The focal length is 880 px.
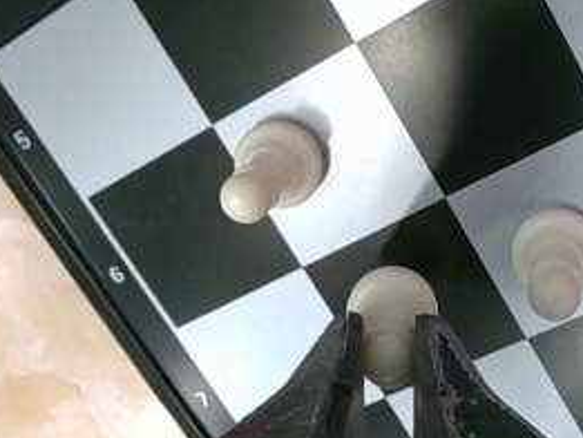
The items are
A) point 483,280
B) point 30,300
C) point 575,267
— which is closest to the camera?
point 575,267

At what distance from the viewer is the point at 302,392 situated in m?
0.107

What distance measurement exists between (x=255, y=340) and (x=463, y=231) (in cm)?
4.9

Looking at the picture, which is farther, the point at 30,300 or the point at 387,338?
the point at 30,300

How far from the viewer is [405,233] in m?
0.160

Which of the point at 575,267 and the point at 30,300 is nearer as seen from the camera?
the point at 575,267

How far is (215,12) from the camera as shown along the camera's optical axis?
0.509ft

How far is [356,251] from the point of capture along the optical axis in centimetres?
16.4

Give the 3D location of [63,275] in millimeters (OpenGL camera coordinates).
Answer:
(-51, -13, -206)

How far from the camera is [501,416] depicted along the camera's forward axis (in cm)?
9.6

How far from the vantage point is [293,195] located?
155mm

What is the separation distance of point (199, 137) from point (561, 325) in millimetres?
75

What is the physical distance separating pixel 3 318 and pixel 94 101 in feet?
0.236

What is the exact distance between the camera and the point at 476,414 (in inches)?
3.82

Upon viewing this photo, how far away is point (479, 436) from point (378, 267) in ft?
0.244

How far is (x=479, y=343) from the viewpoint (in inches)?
6.44

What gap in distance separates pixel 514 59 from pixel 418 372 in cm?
5.5

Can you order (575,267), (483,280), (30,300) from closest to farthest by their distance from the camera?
(575,267), (483,280), (30,300)

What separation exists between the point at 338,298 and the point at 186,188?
35 millimetres

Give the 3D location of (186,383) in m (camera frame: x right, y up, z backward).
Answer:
(-0.021, -0.034, -0.187)

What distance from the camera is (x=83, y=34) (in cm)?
16.4

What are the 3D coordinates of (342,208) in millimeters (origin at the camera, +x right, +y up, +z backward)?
(10, 2, -162)
